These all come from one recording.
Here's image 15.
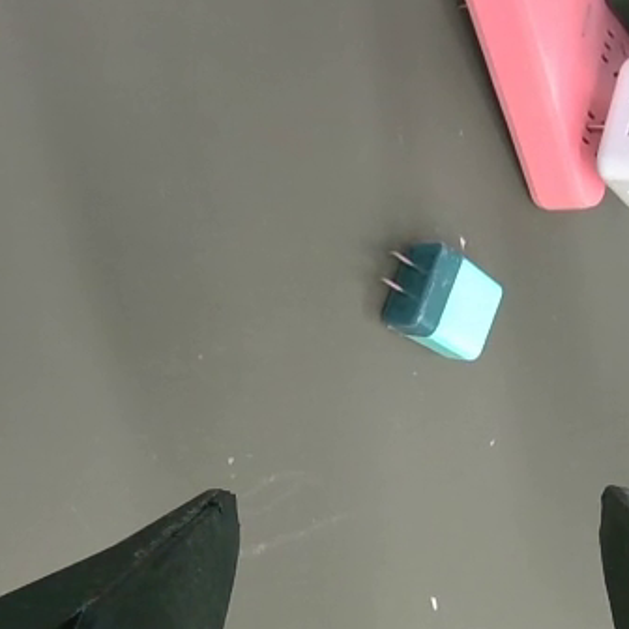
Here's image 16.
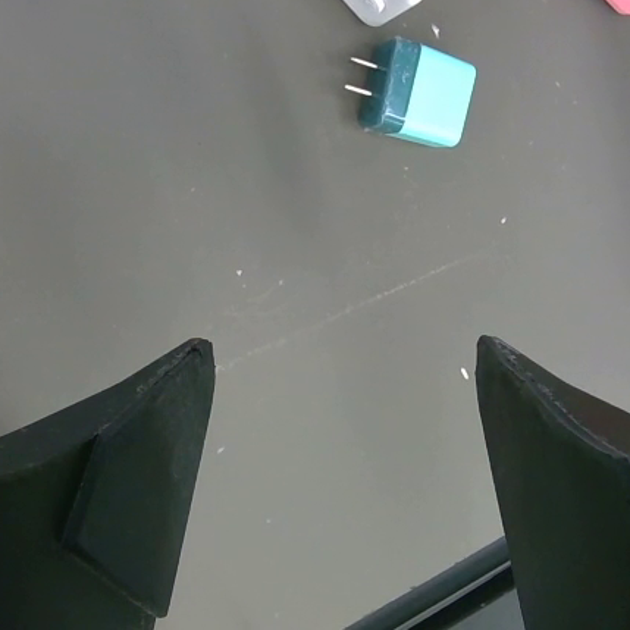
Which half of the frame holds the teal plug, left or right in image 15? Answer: right
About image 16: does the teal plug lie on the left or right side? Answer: right
